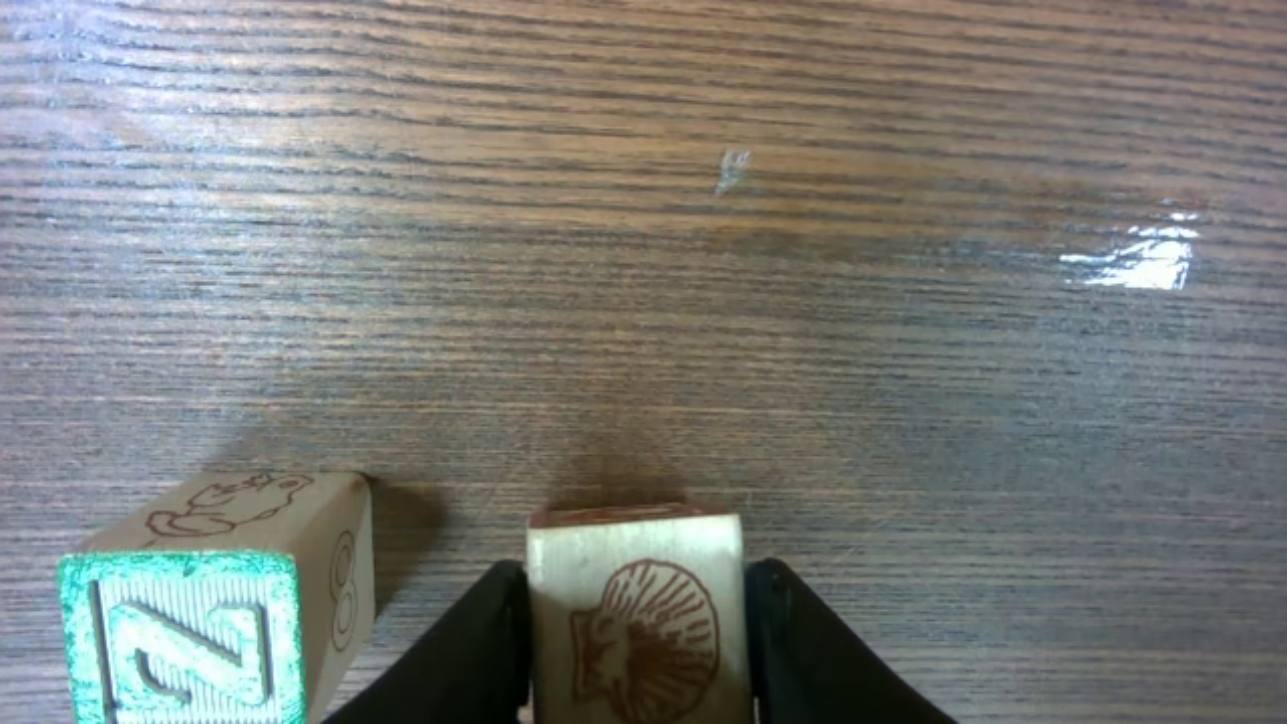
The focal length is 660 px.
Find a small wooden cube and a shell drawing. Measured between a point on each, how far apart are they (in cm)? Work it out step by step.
Small wooden cube: at (216, 592), depth: about 8.5 cm
Shell drawing: at (646, 640), depth: about 8.7 cm
Gap across the image: about 5.7 cm
Depth gap = 8.7 - 8.5 = 0.2 cm
Straight-line distance = sqrt(gap across the image^2 + depth gap^2) = sqrt(5.7^2 + 0.2^2) = 5.7 cm
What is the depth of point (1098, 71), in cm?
11.2
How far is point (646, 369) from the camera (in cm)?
11.4
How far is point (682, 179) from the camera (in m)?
0.109
